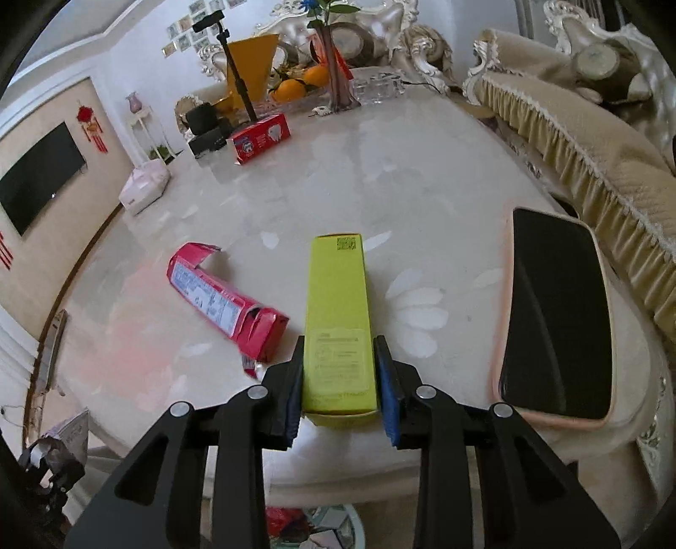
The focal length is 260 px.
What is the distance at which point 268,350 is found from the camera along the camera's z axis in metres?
0.13

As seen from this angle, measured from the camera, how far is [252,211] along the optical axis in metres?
0.25

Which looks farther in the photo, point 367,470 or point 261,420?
point 367,470

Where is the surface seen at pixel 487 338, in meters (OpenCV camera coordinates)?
(0.075, 0.031, 0.117)

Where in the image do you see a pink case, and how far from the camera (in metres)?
(558, 317), 0.097 metres

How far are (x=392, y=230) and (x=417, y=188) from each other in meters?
0.06

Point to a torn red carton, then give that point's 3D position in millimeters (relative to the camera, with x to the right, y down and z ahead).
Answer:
(224, 300), at (-69, 13, 142)

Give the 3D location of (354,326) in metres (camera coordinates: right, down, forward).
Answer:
(0.005, 0.020, 0.109)

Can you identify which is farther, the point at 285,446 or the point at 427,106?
the point at 427,106

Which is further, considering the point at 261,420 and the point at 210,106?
the point at 210,106

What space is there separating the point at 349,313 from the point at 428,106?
453 millimetres

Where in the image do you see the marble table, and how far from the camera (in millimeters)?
(380,190), 221 millimeters

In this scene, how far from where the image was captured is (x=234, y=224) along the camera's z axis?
24.3 cm

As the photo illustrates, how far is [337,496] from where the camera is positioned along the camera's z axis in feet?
0.29

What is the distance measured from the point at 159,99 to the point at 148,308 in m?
3.62

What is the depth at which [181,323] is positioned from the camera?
0.17 m

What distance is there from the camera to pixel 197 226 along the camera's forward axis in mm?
266

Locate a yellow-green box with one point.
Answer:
(338,304)

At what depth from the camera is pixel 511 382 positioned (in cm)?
8.8

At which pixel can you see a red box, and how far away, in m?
(262,137), 0.361 m

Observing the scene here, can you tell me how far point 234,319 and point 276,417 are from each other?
7.9 centimetres

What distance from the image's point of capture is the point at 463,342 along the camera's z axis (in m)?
0.12
